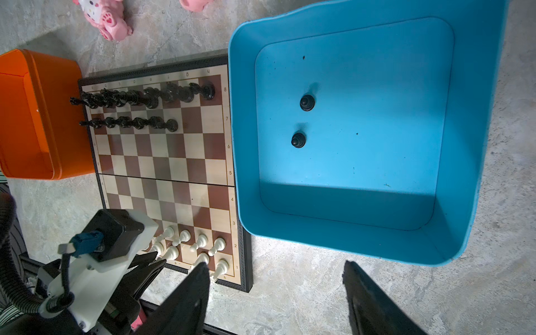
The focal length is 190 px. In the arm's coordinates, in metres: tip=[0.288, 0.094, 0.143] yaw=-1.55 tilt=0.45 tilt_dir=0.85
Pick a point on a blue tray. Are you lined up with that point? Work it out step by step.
Blue tray: pixel (375, 192)
Spot straight below the gripper: (312, 192)
Error right in the picture: about 0.064 m
Error up in the picture: about 0.007 m
Picture right, in the arm's axes = (cos(yaw), sin(yaw)) = (cos(-1.55), sin(-1.55)) = (0.021, -1.000)
Picture up, in the arm's axes = (-sin(yaw), cos(yaw)) = (1.000, 0.021)
Move = error right * picture right + error up * picture up = 0.064 * (0.021, -1.000) + 0.007 * (1.000, 0.021) = (0.008, -0.064) m
Goal = tip + move = (0.288, 0.094) + (0.008, -0.064) = (0.296, 0.030) m
Length of the move = sqrt(0.008^2 + (-0.064)^2) = 0.064 m
Lined up (within 0.02 m)? 0.064 >= 0.02, so no
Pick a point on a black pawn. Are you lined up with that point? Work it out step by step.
Black pawn: pixel (298, 138)
Spot straight below the gripper: (312, 192)
Error right in the picture: about -0.014 m
Error up in the picture: about 0.057 m
Picture right, in the arm's axes = (cos(yaw), sin(yaw)) = (cos(-1.55), sin(-1.55)) = (0.021, -1.000)
Picture up, in the arm's axes = (-sin(yaw), cos(yaw)) = (1.000, 0.021)
Move = error right * picture right + error up * picture up = -0.014 * (0.021, -1.000) + 0.057 * (1.000, 0.021) = (0.057, 0.015) m
Goal = tip + move = (0.288, 0.094) + (0.057, 0.015) = (0.345, 0.109) m
Length of the move = sqrt(0.057^2 + 0.015^2) = 0.059 m
Lined up (within 0.02 m)? 0.059 >= 0.02, so no
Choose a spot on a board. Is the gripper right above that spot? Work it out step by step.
Board: pixel (166, 173)
Spot straight below the gripper: (312, 192)
Error right in the picture: about -0.207 m
Error up in the picture: about 0.009 m
Picture right, in the arm's axes = (cos(yaw), sin(yaw)) = (cos(-1.55), sin(-1.55)) = (0.021, -1.000)
Picture up, in the arm's axes = (-sin(yaw), cos(yaw)) = (1.000, 0.021)
Move = error right * picture right + error up * picture up = -0.207 * (0.021, -1.000) + 0.009 * (1.000, 0.021) = (0.005, 0.207) m
Goal = tip + move = (0.288, 0.094) + (0.005, 0.207) = (0.293, 0.301) m
Length of the move = sqrt(0.005^2 + 0.207^2) = 0.207 m
Lined up (within 0.02 m)? 0.207 >= 0.02, so no
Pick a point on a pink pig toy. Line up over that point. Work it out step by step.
Pink pig toy: pixel (103, 12)
Spot straight below the gripper: (312, 192)
Error right in the picture: about -0.259 m
Error up in the picture: about 0.201 m
Picture right, in the arm's axes = (cos(yaw), sin(yaw)) = (cos(-1.55), sin(-1.55)) = (0.021, -1.000)
Picture up, in the arm's axes = (-sin(yaw), cos(yaw)) = (1.000, 0.021)
Move = error right * picture right + error up * picture up = -0.259 * (0.021, -1.000) + 0.201 * (1.000, 0.021) = (0.196, 0.263) m
Goal = tip + move = (0.288, 0.094) + (0.196, 0.263) = (0.484, 0.357) m
Length of the move = sqrt(0.196^2 + 0.263^2) = 0.328 m
Lined up already (within 0.02 m)? 0.328 >= 0.02, so no
